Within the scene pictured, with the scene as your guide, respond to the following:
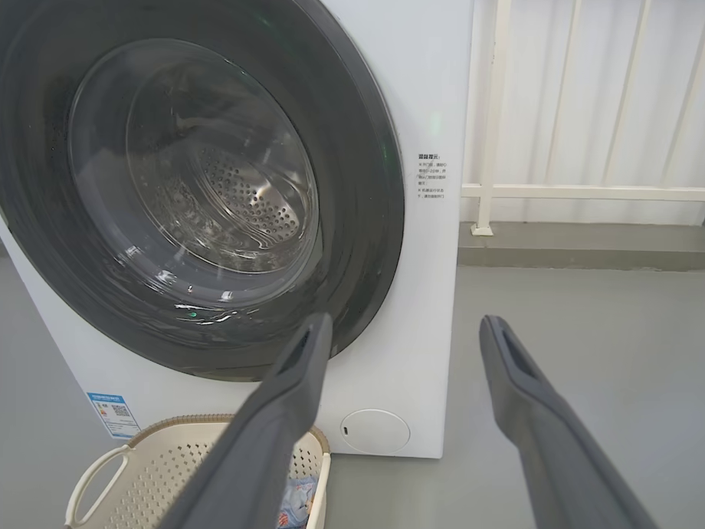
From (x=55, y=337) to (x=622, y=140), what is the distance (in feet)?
4.709

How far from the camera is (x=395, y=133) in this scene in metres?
0.327

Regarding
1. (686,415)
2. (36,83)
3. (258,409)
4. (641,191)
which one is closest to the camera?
(258,409)

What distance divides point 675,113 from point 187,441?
1.456 m

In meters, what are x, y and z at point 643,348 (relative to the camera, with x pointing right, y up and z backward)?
(0.648, -0.189, -0.778)

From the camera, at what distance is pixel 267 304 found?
0.475 metres

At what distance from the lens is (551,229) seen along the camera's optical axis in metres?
1.228

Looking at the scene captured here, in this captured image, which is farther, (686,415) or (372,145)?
(686,415)

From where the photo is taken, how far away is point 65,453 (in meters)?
0.680

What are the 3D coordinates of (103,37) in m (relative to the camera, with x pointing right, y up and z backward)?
(-0.234, 0.214, -0.368)

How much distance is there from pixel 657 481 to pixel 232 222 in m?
0.721

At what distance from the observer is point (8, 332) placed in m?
1.054

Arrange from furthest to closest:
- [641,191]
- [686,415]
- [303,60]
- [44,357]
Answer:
[641,191] > [44,357] > [686,415] > [303,60]

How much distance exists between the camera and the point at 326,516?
536 mm

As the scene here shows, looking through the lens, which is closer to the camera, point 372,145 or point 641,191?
point 372,145

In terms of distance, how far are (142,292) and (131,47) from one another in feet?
0.896

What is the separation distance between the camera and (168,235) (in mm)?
511

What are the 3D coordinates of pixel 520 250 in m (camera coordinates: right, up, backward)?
(0.517, 0.043, -1.125)

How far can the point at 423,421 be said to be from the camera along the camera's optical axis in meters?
0.536

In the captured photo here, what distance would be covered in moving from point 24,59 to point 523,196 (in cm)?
115.1

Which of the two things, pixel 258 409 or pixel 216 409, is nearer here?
pixel 258 409

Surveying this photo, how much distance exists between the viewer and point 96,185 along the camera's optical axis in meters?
0.467

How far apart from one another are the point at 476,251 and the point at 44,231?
1.014 meters
